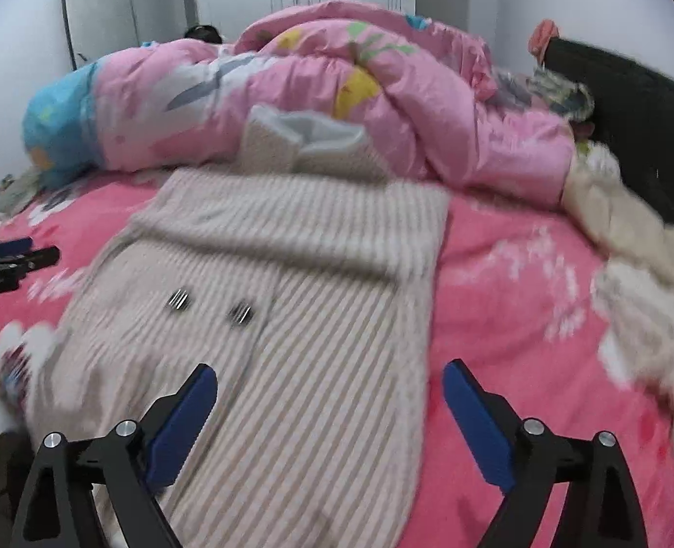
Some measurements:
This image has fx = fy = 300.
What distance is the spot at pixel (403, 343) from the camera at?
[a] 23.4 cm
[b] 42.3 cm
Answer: [a] 23.4 cm
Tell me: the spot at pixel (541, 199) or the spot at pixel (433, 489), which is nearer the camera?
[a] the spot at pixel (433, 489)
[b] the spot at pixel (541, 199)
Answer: [a] the spot at pixel (433, 489)
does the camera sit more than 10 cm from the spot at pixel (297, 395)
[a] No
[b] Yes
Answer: [b] Yes
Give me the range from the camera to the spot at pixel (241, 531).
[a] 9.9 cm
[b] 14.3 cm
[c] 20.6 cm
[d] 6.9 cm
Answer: [b] 14.3 cm
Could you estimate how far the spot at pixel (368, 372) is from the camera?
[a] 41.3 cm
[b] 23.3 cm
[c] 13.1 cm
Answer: [b] 23.3 cm
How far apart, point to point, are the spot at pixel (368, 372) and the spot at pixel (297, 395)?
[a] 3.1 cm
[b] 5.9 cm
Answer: [b] 5.9 cm
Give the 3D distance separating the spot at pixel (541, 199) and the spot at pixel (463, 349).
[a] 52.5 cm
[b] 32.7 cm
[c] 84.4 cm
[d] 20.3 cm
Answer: [b] 32.7 cm
